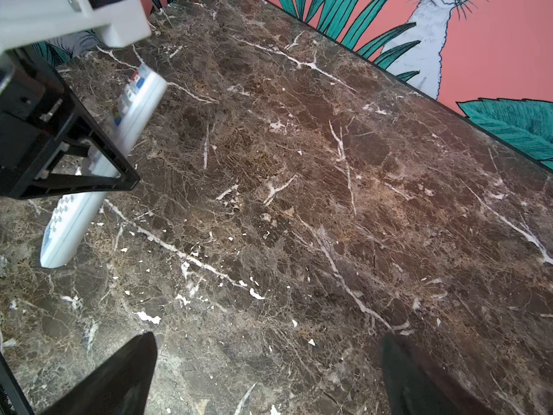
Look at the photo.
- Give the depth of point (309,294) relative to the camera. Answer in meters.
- 0.303 m.
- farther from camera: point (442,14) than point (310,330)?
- Yes.
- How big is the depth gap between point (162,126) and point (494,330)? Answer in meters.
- 0.095 m.
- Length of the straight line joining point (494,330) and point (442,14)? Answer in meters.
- 0.455 m.
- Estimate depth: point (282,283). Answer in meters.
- 0.306 m.
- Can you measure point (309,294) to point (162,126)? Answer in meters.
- 0.349 m.
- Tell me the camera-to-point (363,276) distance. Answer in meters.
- 0.316 m.
